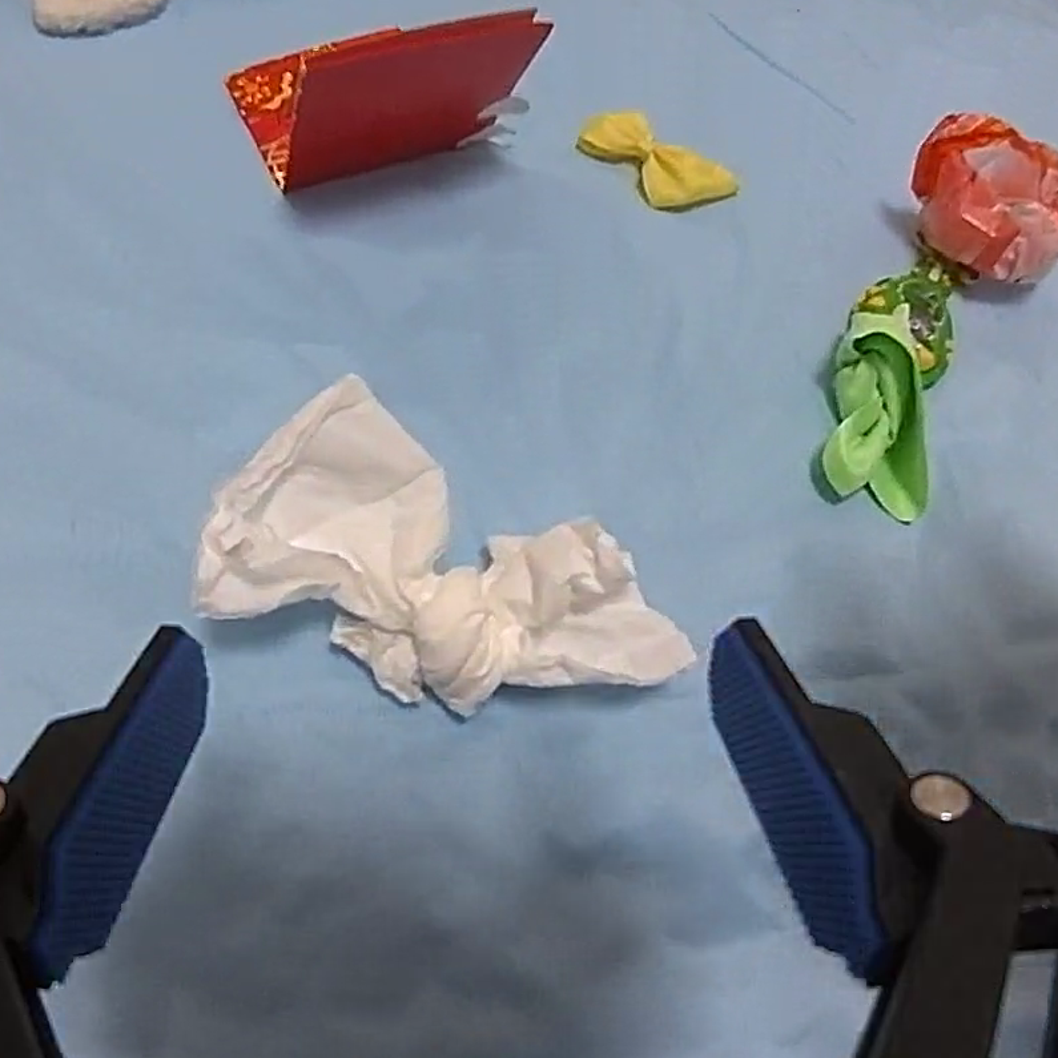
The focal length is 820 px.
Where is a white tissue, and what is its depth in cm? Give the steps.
Location: (336, 514)
Edges: (239, 471), (588, 682)
Size in the image = √((588 − 239)² + (682 − 471)²) = 408 px
True size ≈ 10.1 cm
Distance = focal length × true size ÷ size in the image = 820 × 10.1 ÷ 408 = 20.3 cm
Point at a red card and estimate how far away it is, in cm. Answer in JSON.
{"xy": [373, 99], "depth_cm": 25.7}
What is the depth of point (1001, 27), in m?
0.482
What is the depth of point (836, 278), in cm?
30.8
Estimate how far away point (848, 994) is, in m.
0.170
